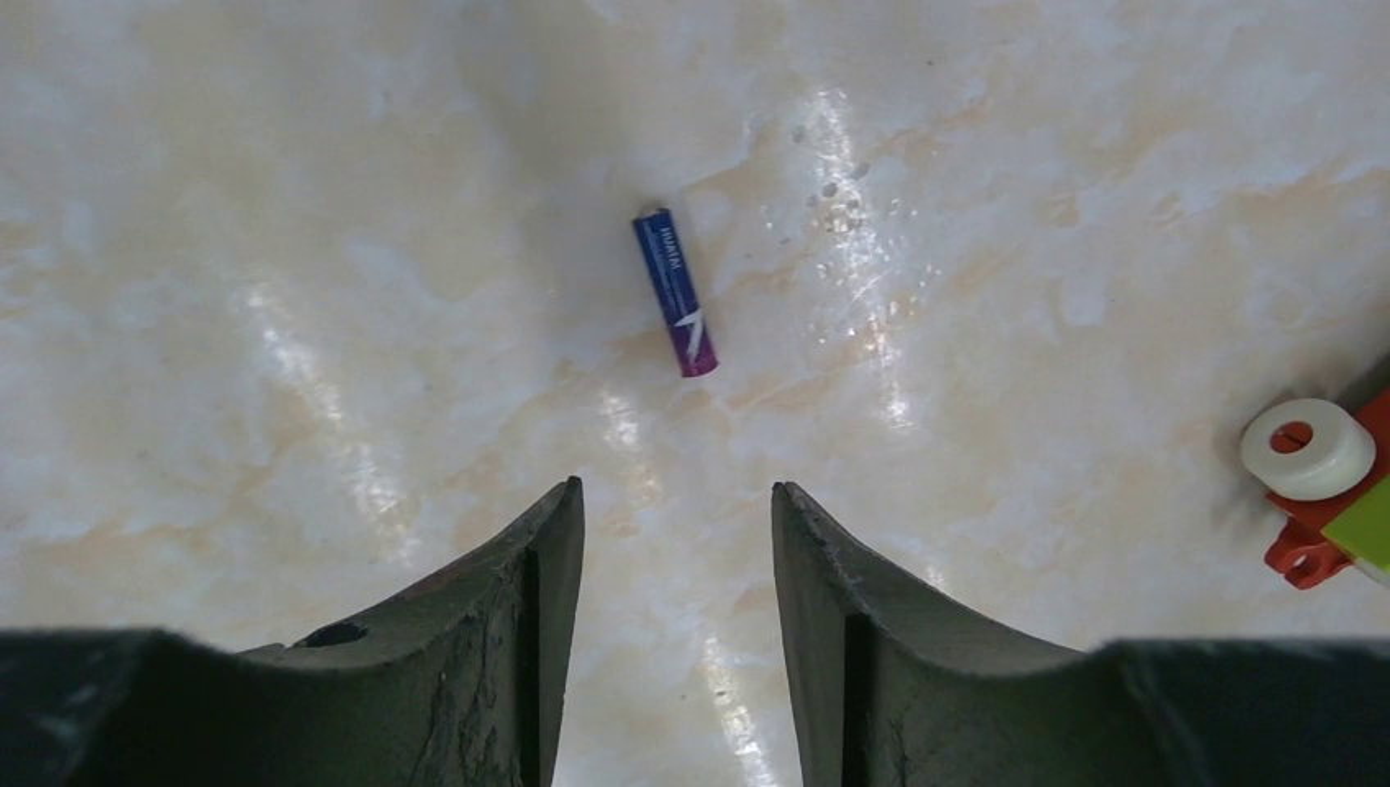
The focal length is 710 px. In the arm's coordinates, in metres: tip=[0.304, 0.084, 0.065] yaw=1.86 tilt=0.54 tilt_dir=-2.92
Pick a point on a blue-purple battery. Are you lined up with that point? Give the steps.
Blue-purple battery: at (676, 291)
Going straight down, the gripper lands at: (671, 408)
Error right in the picture ~ 0.001 m
Error up in the picture ~ 0.035 m
Picture right, in the arm's axes = (cos(yaw), sin(yaw)) = (cos(1.86), sin(1.86)) = (-0.285, 0.958)
Picture up, in the arm's axes = (-sin(yaw), cos(yaw)) = (-0.958, -0.285)
Move = error right * picture right + error up * picture up = 0.001 * (-0.285, 0.958) + 0.035 * (-0.958, -0.285) = (-0.034, -0.009) m
Goal = tip + move = (0.304, 0.084) + (-0.034, -0.009) = (0.270, 0.075) m
Length of the move = sqrt((-0.034)**2 + (-0.009)**2) = 0.035 m
Lined up (within 0.02 m)? 0.035 >= 0.02, so no
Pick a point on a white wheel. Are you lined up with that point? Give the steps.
White wheel: at (1310, 451)
Going straight down, the gripper lands at: (671, 408)
Error right in the picture ~ 0.175 m
Error up in the picture ~ -0.006 m
Picture right, in the arm's axes = (cos(yaw), sin(yaw)) = (cos(1.86), sin(1.86)) = (-0.285, 0.958)
Picture up, in the arm's axes = (-sin(yaw), cos(yaw)) = (-0.958, -0.285)
Move = error right * picture right + error up * picture up = 0.175 * (-0.285, 0.958) + (-0.006) * (-0.958, -0.285) = (-0.044, 0.169) m
Goal = tip + move = (0.304, 0.084) + (-0.044, 0.169) = (0.260, 0.253) m
Length of the move = sqrt((-0.044)**2 + 0.169**2) = 0.175 m
Lined up (within 0.02 m)? 0.175 >= 0.02, so no
